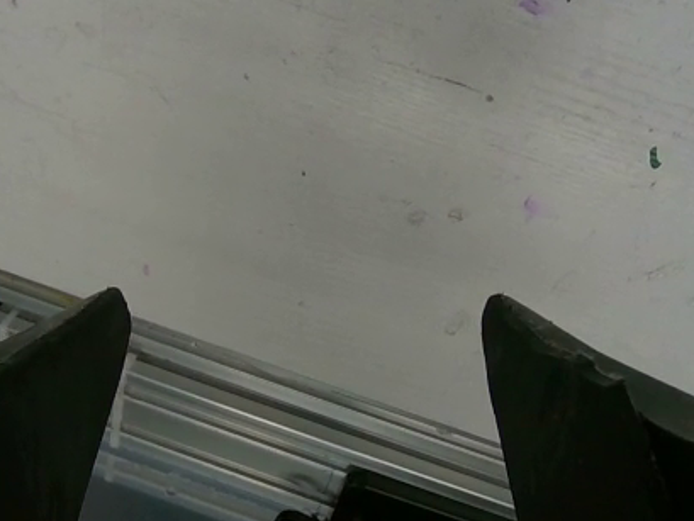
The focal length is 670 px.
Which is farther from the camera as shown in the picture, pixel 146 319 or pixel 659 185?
pixel 146 319

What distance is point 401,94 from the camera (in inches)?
9.46

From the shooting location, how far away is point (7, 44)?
0.259 meters

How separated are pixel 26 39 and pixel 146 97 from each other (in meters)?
0.053

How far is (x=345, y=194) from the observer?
266 mm

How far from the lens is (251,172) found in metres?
0.268

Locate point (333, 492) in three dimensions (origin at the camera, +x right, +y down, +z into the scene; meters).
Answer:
(-0.008, 0.125, 0.363)

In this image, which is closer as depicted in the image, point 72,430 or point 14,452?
point 14,452

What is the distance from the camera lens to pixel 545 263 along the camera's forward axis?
0.870ft

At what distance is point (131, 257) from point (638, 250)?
0.706ft

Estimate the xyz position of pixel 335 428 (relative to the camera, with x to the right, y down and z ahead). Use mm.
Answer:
(-6, 84, 338)

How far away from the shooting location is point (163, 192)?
28.1 cm

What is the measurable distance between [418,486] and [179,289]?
15.8 centimetres

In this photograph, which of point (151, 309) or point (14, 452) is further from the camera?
point (151, 309)

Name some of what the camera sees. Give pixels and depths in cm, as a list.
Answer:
- rail [229, 404]: 34.3 cm

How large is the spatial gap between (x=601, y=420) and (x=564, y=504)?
2.1cm

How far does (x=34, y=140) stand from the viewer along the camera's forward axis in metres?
0.279

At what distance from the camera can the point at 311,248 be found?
0.282m
